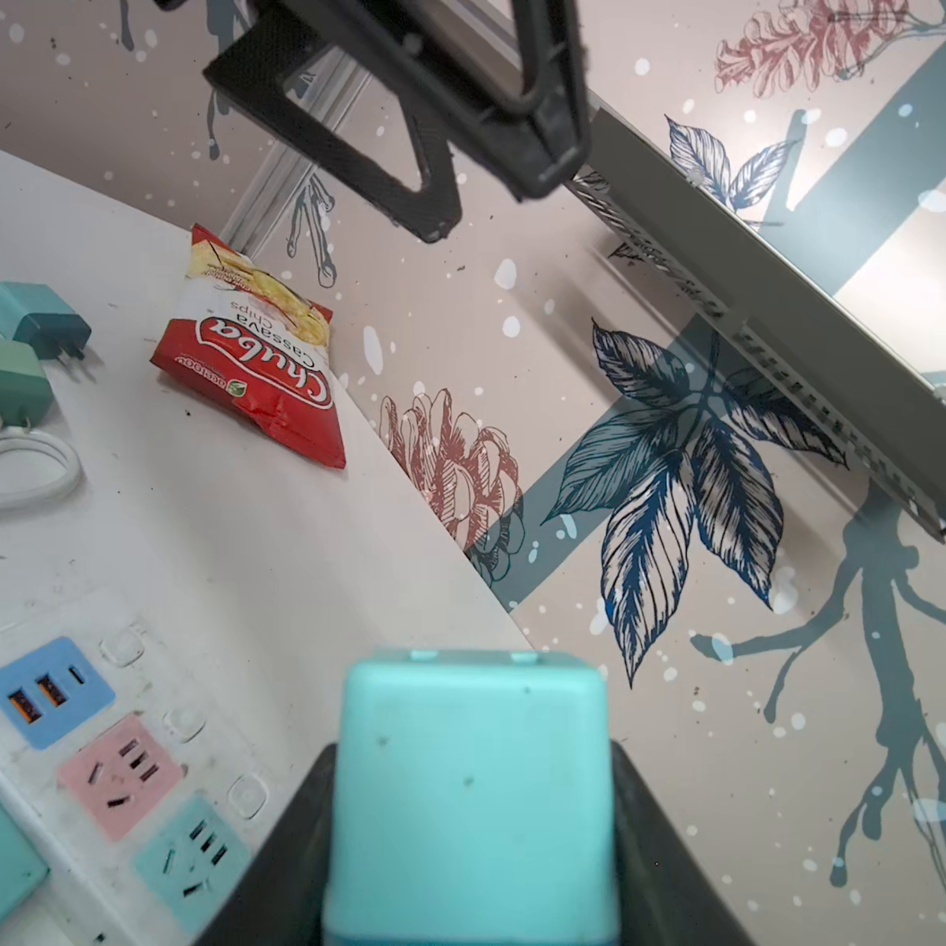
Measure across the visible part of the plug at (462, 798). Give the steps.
Actual size ≈ 3.9 cm
Opposite edges: (333, 798), (612, 798)
Size in the image = 612 − 333 = 279 px
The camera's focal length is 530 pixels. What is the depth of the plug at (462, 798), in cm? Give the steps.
Depth = focal length × actual size ÷ size in the image = 530 × 3.9 ÷ 279 = 7.4 cm
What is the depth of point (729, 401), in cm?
55.1
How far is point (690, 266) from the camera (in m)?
0.41
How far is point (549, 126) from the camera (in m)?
0.10
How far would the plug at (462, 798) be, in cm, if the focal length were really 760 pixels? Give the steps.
Depth = focal length × actual size ÷ size in the image = 760 × 3.9 ÷ 279 = 10.6 cm
